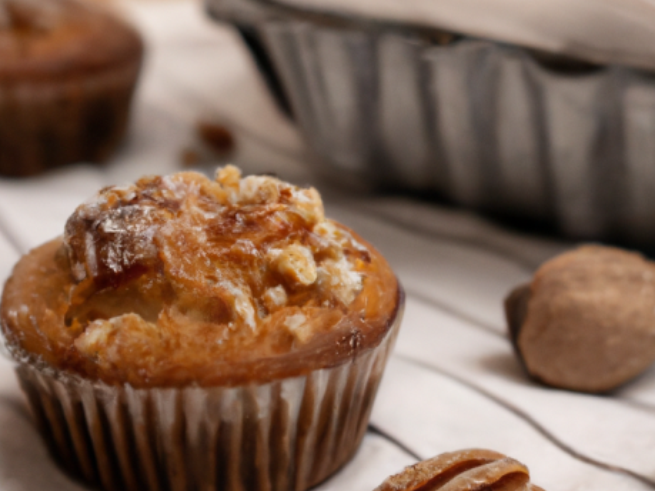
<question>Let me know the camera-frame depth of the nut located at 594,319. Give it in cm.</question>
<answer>28.9 centimetres.</answer>
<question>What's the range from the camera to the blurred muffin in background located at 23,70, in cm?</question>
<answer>39.2 centimetres.</answer>
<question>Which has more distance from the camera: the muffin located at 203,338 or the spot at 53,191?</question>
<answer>The spot at 53,191.</answer>
